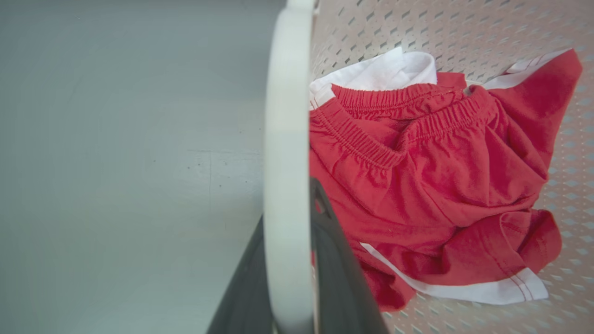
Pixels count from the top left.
the laundry basket at (464, 28) ↔ the red clothes at (431, 185) distance = 11.6 centimeters
the grey floor at (116, 163)–the point at (329, 127) distance = 18.9 centimeters
the red clothes at (431, 185) camera range = 16.0 centimeters
closer: the point at (65, 194) or the laundry basket at (464, 28) = The laundry basket at (464, 28)
the grey floor at (116, 163) depth = 19.7 centimeters
distance camera to the point at (210, 163) = 20.8 centimeters
distance camera to the point at (140, 296) = 19.8 centimeters
farther one between the point at (445, 314) and the point at (251, 219) = The point at (251, 219)
